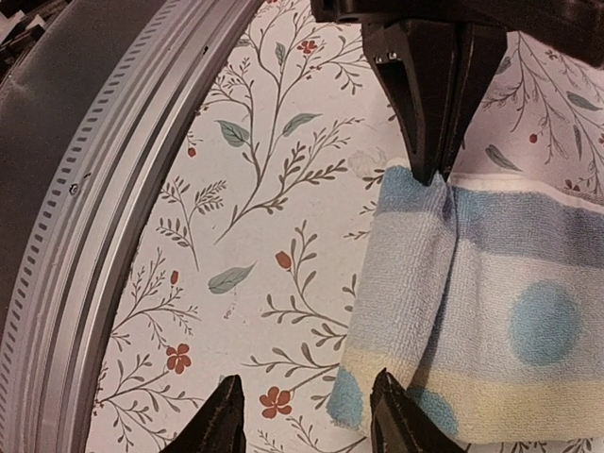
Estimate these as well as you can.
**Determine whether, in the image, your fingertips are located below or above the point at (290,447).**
In the image, the fingertips are above the point at (290,447).

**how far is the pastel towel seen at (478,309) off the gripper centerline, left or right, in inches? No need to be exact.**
3 inches right, more or less.

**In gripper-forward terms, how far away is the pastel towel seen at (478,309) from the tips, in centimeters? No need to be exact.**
4 centimeters more.

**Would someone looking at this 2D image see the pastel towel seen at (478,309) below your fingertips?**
No.

